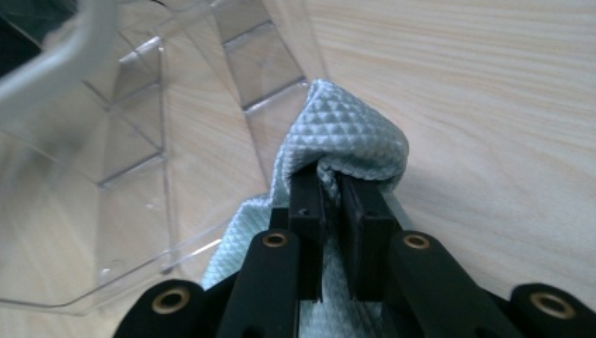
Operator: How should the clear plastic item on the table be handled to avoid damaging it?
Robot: Gently, without squeezing or scratching it
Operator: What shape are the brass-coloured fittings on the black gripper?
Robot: Round rings
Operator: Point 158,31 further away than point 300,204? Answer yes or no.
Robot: Yes.
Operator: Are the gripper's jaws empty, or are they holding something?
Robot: Holding something
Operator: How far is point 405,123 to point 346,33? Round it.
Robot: Approximately 0.09m.
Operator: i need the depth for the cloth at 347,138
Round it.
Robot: Approximately 0.09m.
